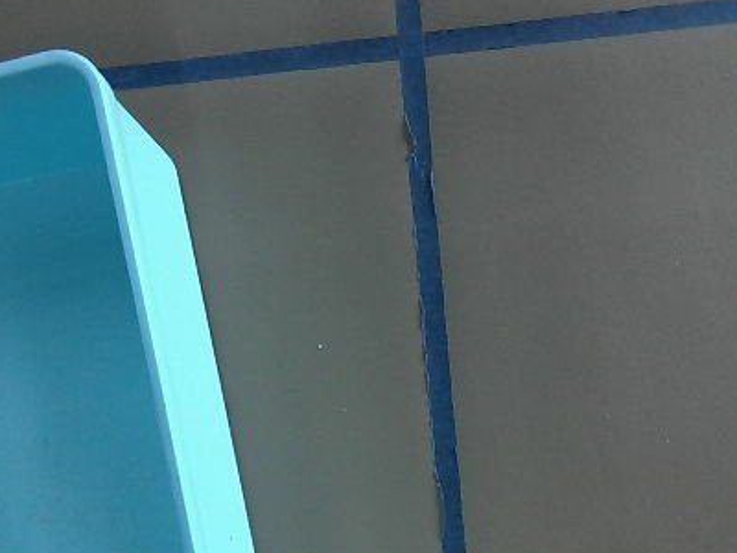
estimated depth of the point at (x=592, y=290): 13.9 in
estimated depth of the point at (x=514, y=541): 13.8 in
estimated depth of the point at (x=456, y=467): 14.0 in
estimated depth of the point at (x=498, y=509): 13.9 in
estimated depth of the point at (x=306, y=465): 14.1 in
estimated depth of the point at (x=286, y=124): 14.4 in
